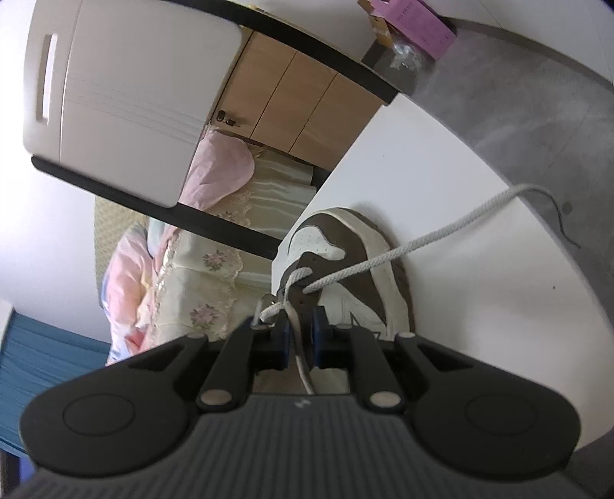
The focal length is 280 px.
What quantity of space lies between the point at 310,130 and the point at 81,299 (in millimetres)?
2385

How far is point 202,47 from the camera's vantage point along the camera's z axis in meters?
0.250

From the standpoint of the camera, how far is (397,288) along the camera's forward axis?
8.05 inches

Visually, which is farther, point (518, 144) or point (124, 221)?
point (124, 221)

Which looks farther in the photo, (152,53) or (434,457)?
(152,53)

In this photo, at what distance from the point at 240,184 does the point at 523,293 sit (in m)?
0.835

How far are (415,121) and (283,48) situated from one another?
0.646 meters

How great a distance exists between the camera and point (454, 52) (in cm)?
68.3

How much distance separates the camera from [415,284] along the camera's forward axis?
20.8 cm

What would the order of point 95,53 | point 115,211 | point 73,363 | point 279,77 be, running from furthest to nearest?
point 73,363, point 115,211, point 279,77, point 95,53

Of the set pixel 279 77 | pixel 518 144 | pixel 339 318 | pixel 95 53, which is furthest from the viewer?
pixel 279 77

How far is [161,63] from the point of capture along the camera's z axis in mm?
258

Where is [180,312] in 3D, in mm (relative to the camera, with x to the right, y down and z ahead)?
(-237, 129, 530)

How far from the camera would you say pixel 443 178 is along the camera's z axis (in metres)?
0.204

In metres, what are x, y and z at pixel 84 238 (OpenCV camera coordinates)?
(-1.440, -0.060, 1.526)

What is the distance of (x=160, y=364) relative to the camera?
69 mm

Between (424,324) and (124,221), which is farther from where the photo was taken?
(124,221)

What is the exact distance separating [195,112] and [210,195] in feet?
1.595

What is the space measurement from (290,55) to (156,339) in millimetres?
815

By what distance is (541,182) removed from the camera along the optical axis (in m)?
0.429

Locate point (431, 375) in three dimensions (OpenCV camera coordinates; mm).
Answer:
(33, 32, 60)

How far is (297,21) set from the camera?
0.939 meters
